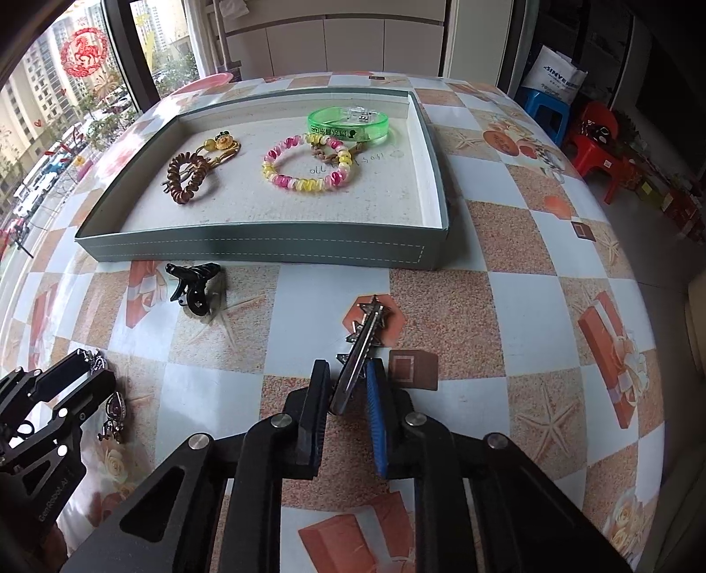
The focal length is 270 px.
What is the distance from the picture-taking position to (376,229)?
4.99 inches

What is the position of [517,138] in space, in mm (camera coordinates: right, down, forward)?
(204, -194, 232)

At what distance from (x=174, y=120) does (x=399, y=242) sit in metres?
0.332

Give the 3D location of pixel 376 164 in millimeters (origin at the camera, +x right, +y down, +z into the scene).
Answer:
(24, -111, 199)

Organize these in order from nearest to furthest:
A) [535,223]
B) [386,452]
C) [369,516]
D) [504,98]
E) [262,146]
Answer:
[386,452]
[369,516]
[535,223]
[262,146]
[504,98]

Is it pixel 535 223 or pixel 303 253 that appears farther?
pixel 535 223

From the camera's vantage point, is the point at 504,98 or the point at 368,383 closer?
the point at 368,383

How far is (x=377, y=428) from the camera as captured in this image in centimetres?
7.9

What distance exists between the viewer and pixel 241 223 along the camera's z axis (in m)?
0.128

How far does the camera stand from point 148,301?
0.498 ft

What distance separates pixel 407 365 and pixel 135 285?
0.196 m

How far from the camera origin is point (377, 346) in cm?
13.6

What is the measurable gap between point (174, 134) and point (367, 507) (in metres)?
0.406

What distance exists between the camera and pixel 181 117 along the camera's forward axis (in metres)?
0.238

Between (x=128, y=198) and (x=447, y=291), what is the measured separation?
0.998 ft

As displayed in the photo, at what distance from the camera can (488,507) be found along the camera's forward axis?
49 millimetres

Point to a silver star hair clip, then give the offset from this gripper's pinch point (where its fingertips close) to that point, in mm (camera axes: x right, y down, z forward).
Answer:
[364, 343], offset (8, -16, 2)

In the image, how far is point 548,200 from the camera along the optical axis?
0.185 metres
